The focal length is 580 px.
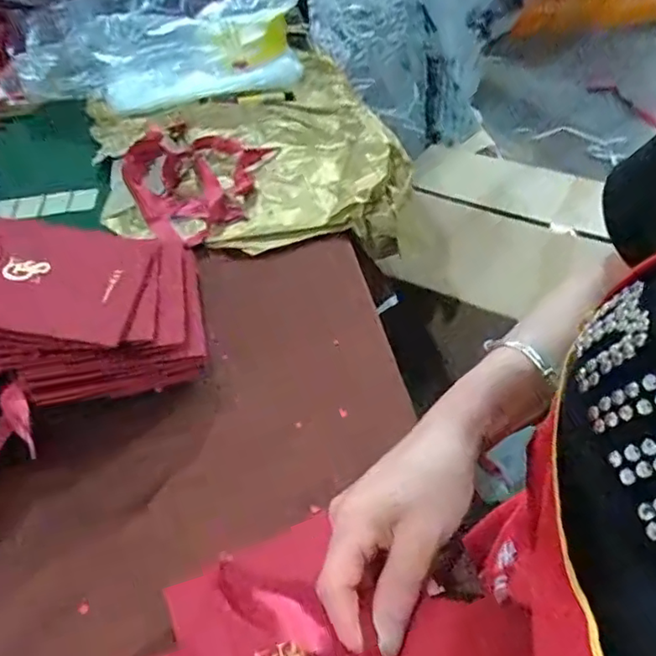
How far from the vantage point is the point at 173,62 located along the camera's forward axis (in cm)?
77.1

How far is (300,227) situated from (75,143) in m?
0.439

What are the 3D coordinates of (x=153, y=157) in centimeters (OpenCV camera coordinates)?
(-20.6, -20.1, 67.8)

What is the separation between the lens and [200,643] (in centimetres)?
33.6

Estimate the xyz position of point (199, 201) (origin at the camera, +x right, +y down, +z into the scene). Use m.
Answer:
(-0.139, -0.137, 0.624)

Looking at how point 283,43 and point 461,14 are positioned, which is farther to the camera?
point 461,14

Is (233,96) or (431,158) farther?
(431,158)

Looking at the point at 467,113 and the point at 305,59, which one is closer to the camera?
the point at 305,59

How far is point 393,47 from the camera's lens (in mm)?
2139

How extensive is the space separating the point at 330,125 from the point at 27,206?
1.203 feet

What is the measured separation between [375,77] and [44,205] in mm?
1587

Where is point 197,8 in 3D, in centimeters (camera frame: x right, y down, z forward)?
(-18.8, -45.9, 82.9)

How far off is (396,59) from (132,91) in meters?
1.578

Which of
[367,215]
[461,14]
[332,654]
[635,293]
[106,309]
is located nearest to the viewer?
[635,293]

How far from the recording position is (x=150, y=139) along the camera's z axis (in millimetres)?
695

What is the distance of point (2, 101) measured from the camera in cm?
79.3

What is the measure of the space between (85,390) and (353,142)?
40.5 cm

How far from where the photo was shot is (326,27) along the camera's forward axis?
7.650 ft

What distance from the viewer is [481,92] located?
1.558 meters

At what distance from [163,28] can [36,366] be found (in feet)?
1.849

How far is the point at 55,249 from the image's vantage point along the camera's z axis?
1.564 ft

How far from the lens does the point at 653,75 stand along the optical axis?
1.953 metres

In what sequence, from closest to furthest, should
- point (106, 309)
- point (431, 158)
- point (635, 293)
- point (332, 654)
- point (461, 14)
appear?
point (635, 293) < point (332, 654) < point (106, 309) < point (461, 14) < point (431, 158)
